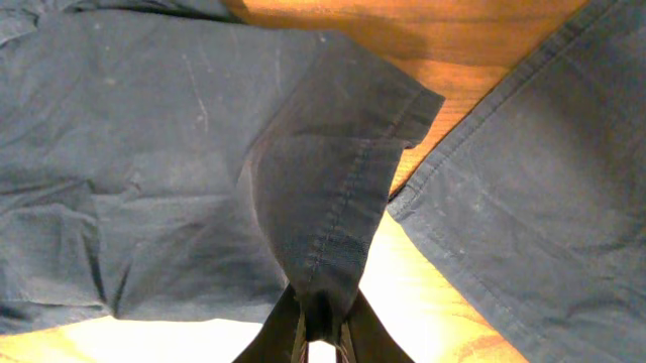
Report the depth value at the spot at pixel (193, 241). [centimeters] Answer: Roughly 25.9 cm from the viewpoint.
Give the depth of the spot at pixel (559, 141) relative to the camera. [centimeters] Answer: Roughly 22.3 cm.
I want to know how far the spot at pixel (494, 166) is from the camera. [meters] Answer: About 0.230 m from the camera.
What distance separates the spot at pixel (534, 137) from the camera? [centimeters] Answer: Approximately 22.5 cm.
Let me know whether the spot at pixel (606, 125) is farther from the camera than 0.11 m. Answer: Yes.
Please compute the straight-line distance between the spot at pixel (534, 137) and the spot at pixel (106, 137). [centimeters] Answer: Roughly 32.1 cm in a straight line.
